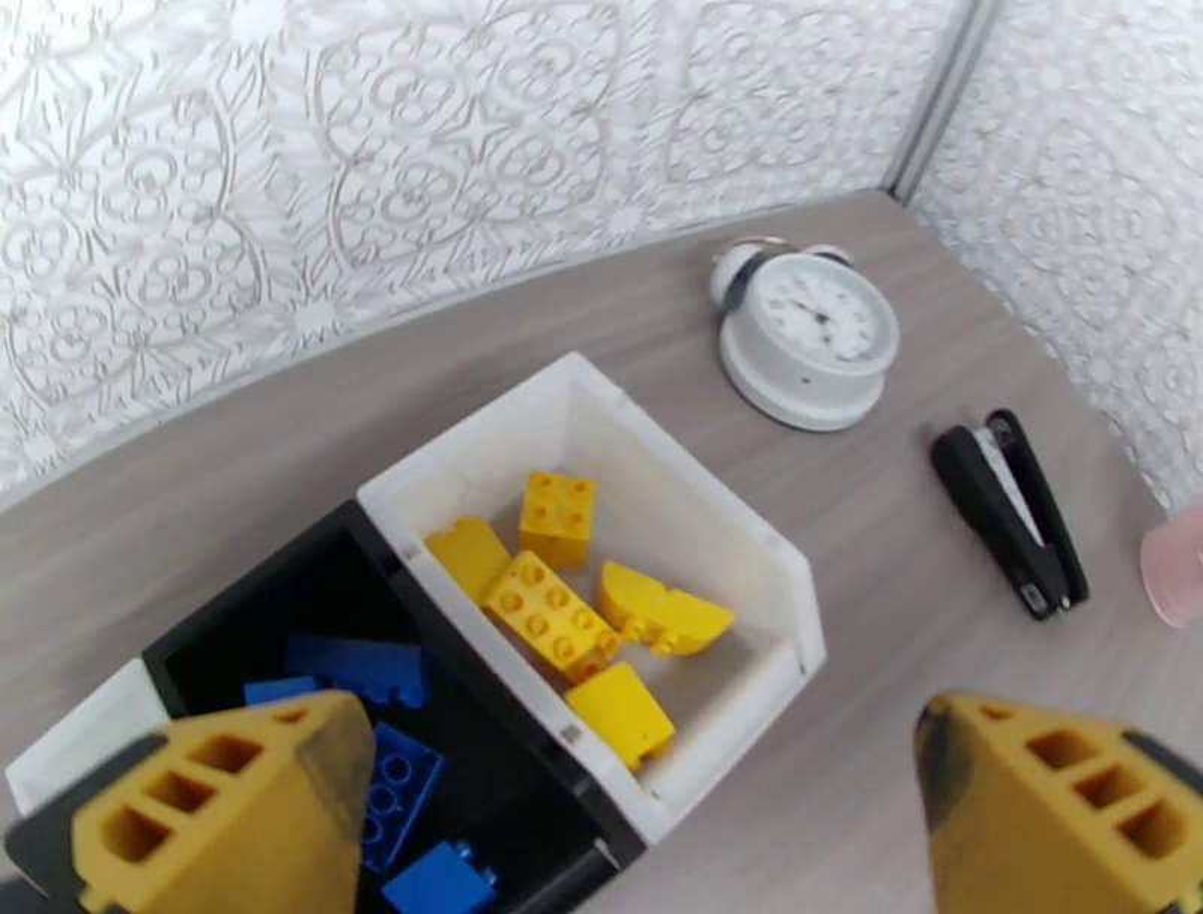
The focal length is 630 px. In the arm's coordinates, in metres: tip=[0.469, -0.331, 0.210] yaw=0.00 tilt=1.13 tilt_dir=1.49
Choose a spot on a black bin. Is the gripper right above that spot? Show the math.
Black bin: pixel (226, 645)
Spot straight below the gripper: (576, 793)
Offset right in the image ≈ -0.146 m
Offset up in the image ≈ 0.039 m
Image right, in the arm's axes = (cos(yaw), sin(yaw)) = (cos(0.00), sin(0.00)) = (1.000, 0.000)
Image up, in the arm's axes = (-sin(yaw), cos(yaw)) = (0.000, 1.000)
Move = offset right * image right + offset up * image up = -0.146 * (1.000, 0.000) + 0.039 * (0.000, 1.000) = (-0.146, 0.039) m
Target = tip + move = (0.469, -0.331) + (-0.146, 0.039) = (0.323, -0.292) m
Distance to move = sqrt((-0.146)^2 + 0.039^2) = 0.151 m
Lined up (within 0.02 m)? 0.151 >= 0.02, so no
